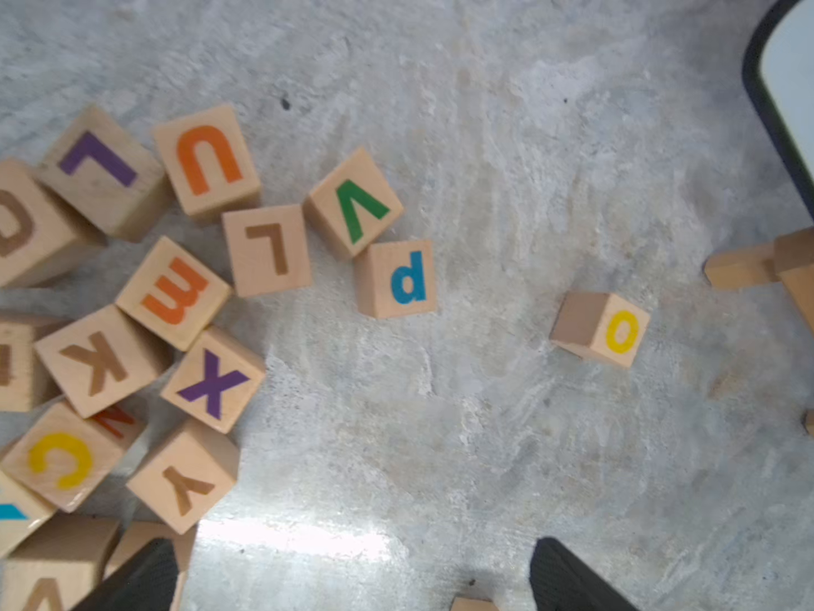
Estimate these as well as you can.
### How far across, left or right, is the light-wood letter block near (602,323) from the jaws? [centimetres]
12.5 to the right

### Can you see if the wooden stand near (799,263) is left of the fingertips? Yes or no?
no

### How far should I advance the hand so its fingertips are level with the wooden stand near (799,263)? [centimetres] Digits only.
12.1

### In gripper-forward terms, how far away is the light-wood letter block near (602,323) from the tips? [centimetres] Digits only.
11.0

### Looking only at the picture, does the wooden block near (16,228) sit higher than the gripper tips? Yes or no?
yes

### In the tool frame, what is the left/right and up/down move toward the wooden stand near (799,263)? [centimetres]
22.3 to the right, 3.6 up

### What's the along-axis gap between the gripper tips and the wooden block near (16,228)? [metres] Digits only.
0.066

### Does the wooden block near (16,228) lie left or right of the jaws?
left

